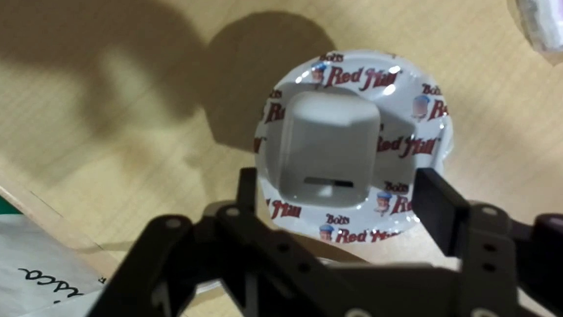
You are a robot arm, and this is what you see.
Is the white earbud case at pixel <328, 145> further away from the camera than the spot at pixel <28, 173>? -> No.
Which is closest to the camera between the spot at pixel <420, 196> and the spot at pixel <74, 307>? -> The spot at pixel <420, 196>.
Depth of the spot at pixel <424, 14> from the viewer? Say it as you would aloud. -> Twenty-six centimetres.
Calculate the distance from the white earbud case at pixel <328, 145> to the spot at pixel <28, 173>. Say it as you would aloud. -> Twenty-two centimetres.
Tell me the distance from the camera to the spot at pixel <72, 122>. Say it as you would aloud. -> Twenty-five centimetres.
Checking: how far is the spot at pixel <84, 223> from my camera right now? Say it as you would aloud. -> Twenty-seven centimetres.
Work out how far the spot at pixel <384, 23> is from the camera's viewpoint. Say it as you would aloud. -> Twenty-five centimetres.
